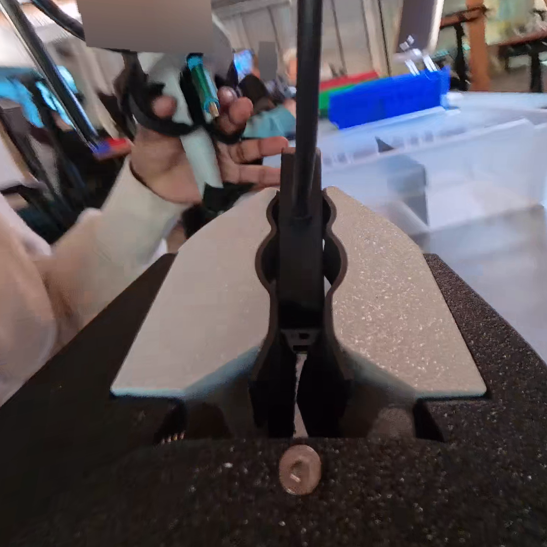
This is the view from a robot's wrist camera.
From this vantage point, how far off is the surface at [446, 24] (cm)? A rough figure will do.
It's roughly 339 centimetres from the lens.
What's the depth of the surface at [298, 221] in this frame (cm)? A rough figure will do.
I'd say 11 centimetres.
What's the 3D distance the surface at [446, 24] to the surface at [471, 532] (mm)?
Roughly 4697 millimetres in a straight line.
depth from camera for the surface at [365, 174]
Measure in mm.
Somewhere near 353 millimetres.
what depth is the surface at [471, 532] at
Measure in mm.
Looks like 48 millimetres.
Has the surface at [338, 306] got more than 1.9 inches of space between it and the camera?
yes
